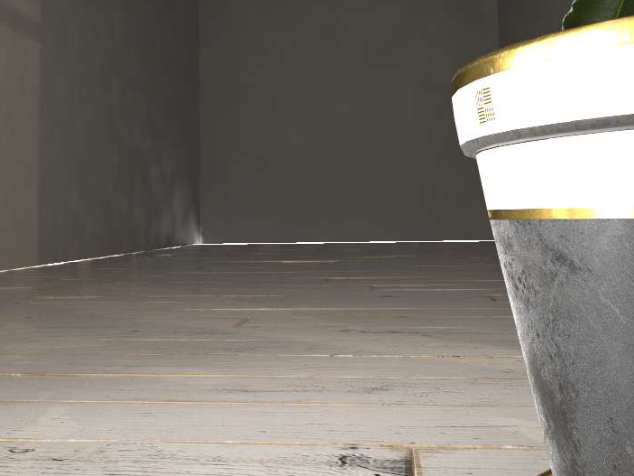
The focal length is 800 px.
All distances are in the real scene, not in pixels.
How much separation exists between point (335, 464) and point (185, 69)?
20.2 feet

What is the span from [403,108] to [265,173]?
4.36 ft

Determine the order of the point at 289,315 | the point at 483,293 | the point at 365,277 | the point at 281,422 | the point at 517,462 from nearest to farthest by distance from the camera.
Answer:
1. the point at 517,462
2. the point at 281,422
3. the point at 289,315
4. the point at 483,293
5. the point at 365,277

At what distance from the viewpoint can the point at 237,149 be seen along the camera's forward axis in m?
7.00

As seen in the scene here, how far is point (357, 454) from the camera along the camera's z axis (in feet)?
2.38

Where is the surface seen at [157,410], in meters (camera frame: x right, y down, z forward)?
(-0.18, 0.19, 0.90)

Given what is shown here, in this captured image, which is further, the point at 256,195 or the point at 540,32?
the point at 256,195

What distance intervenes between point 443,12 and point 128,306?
5.50m

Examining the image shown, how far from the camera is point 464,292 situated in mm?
2234

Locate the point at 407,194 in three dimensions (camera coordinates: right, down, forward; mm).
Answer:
(774, -374, 6876)

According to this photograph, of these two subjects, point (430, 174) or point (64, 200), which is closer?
point (64, 200)

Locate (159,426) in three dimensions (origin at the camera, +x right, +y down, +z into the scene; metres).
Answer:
(-0.16, 0.19, 0.82)

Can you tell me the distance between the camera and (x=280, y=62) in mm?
6948

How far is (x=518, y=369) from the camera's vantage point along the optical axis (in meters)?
1.11

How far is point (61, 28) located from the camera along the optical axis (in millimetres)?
4034

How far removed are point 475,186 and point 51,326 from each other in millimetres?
5568

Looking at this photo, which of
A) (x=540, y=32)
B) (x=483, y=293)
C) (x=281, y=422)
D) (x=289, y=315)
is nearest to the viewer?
(x=281, y=422)

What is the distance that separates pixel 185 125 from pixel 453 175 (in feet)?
7.58

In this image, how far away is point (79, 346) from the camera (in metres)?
1.35

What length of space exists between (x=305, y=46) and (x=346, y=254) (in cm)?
291

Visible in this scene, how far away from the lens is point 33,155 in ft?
12.3

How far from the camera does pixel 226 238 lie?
277 inches

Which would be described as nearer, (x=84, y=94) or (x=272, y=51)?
(x=84, y=94)
